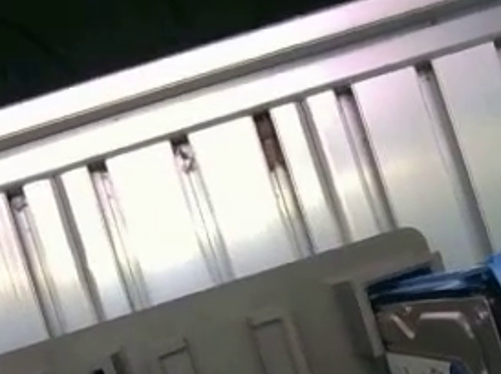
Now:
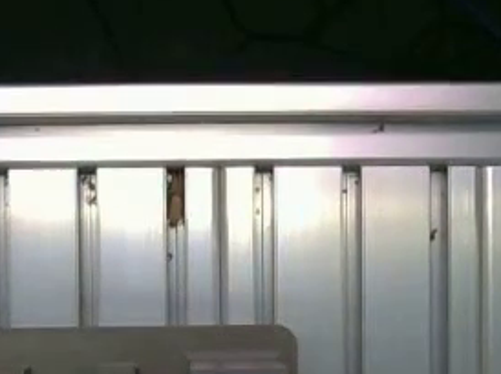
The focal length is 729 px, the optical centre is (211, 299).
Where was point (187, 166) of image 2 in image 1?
[271, 108]
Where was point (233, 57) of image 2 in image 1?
hidden
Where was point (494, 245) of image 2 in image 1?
out of view
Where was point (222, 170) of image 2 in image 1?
[303, 102]
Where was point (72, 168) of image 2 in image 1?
[165, 141]
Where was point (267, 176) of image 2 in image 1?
[346, 96]
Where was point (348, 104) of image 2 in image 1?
[400, 7]
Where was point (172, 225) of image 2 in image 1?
[273, 167]
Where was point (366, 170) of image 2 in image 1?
[437, 63]
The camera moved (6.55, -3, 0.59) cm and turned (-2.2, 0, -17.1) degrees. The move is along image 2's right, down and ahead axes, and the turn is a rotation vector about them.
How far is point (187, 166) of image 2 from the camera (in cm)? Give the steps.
Match in image 1: (271, 108)
Lens distortion: small
Corrected for the turn = (271, 108) rotated by (2.2, 0, 17.1) degrees = (330, 105)
Shift in x = 330 - 187 = 143 px
Pixels from centre = 330 - 211 = 119 px
Depth = (focal length * move right - pixels from centre * move ahead) / shift = (729 * 6.55 - 119 * 0.59) / 143 = (4774.95 - 70.21) / 143 = 4704.74 / 143 = 32.9 cm
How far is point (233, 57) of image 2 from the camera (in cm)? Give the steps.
Match in image 1: hidden, so can't triangulate
Depth by eye ≈ 111.9 cm
